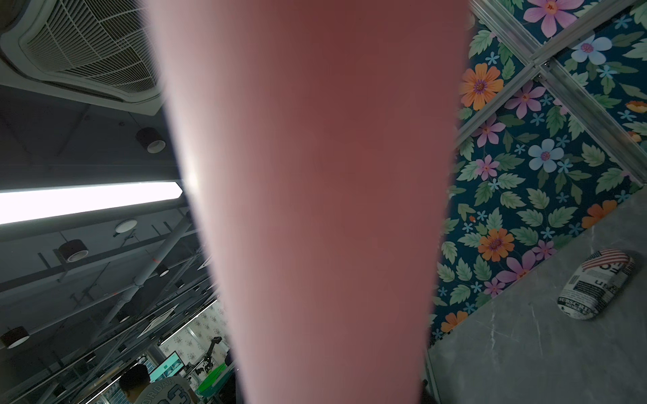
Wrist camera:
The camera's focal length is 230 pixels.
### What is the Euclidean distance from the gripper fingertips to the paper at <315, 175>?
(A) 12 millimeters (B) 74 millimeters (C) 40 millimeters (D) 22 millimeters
(B) 74 millimeters

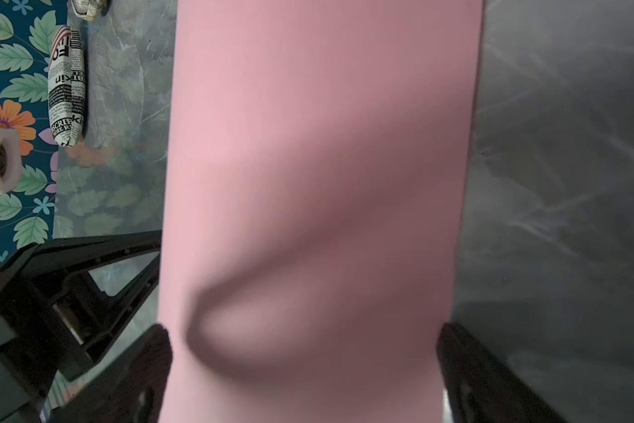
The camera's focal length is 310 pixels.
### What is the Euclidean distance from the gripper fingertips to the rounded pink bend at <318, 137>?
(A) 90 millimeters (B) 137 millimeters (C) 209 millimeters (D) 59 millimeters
(D) 59 millimeters

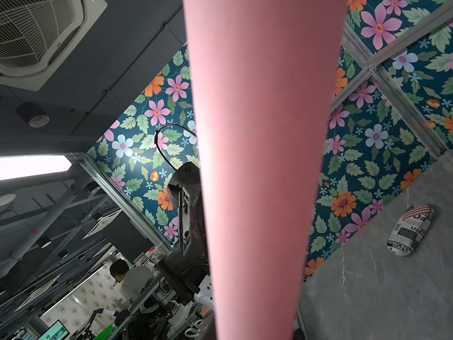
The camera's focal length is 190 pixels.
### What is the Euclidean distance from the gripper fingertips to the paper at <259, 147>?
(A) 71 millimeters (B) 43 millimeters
(A) 71 millimeters

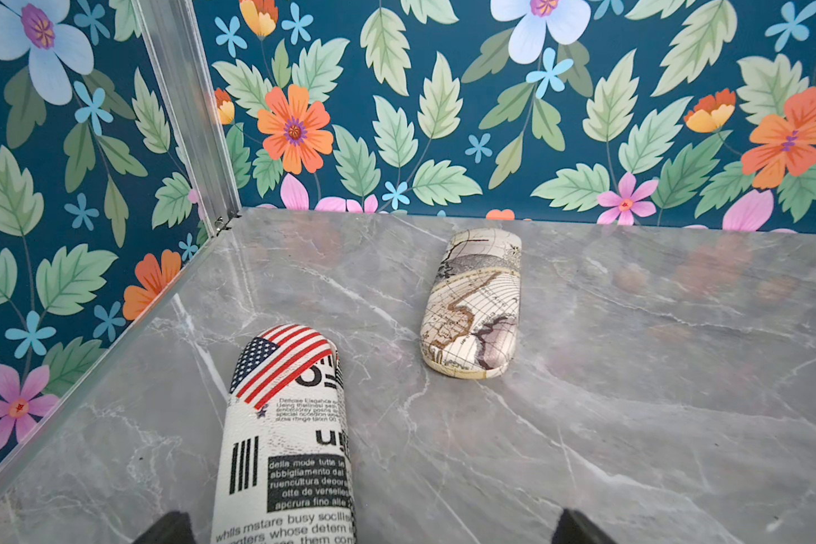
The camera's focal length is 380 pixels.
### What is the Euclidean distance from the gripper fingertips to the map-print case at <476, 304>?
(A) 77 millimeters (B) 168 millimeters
(B) 168 millimeters

